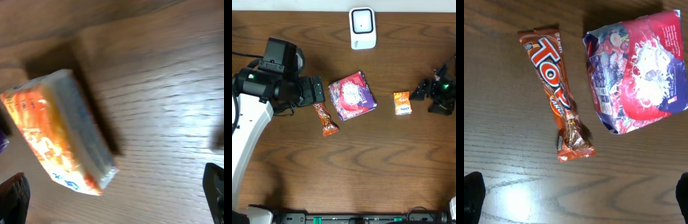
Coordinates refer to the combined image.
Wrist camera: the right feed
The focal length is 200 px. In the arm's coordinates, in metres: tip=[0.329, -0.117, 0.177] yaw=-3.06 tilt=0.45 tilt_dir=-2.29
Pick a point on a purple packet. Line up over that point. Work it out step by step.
Purple packet: pixel (638, 71)
Where the gripper would land: (534, 117)
Error right in the image ≈ 0.110 m
Error up in the image ≈ 0.059 m
Image right, in the arm's axes = (cos(yaw), sin(yaw)) = (cos(-3.06), sin(-3.06)) = (-0.997, -0.082)
Image up, in the arm's axes = (-sin(yaw), cos(yaw)) = (0.082, -0.997)
Move = error right × image right + error up × image up = 0.110 × (-0.997, -0.082) + 0.059 × (0.082, -0.997) = (-0.105, -0.068) m
Goal = tip + move = (0.329, -0.117) + (-0.105, -0.068) = (0.224, -0.185) m
Distance to move = √((-0.105)² + (-0.068)²) = 0.125 m
Already lined up (within 0.02 m)? 0.125 ≥ 0.02, so no
